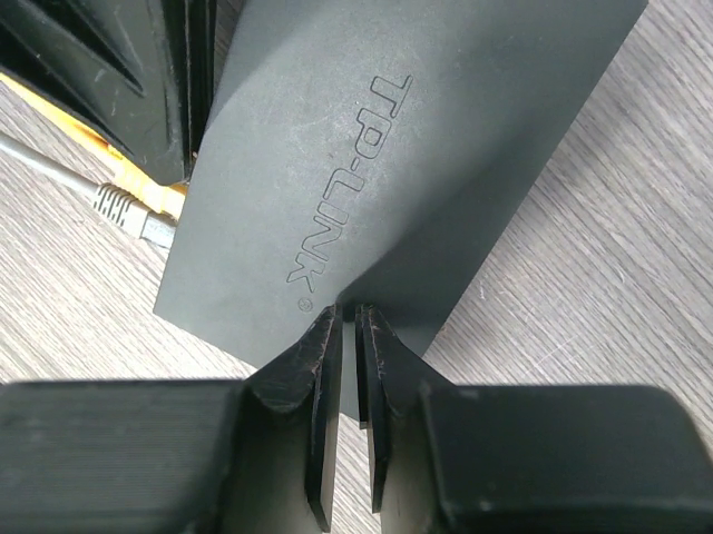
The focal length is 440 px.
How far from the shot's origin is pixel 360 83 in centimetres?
12.5

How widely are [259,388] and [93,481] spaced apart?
0.050m

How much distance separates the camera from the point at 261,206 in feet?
0.466

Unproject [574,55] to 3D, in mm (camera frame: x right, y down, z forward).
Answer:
(56, -55, 111)

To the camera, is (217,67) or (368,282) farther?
(217,67)

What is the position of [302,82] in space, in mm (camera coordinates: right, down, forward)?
(-16, -54, 127)

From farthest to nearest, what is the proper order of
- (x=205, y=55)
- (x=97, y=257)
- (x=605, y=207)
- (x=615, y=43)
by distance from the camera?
(x=97, y=257) > (x=605, y=207) > (x=205, y=55) > (x=615, y=43)

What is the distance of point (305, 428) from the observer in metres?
0.068

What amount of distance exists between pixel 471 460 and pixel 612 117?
0.494 ft

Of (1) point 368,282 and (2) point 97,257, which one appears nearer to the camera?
(1) point 368,282

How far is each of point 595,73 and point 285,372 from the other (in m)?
0.107

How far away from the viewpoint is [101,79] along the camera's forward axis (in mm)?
120

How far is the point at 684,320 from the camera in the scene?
6.12 inches

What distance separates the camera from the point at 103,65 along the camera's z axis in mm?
116

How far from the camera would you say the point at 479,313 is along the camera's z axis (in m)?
0.171

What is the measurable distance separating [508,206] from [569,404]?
4.03 inches

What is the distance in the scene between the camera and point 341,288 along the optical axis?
14.8 centimetres

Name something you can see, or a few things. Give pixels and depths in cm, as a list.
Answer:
- loose grey plug (135, 217): 15.5 cm
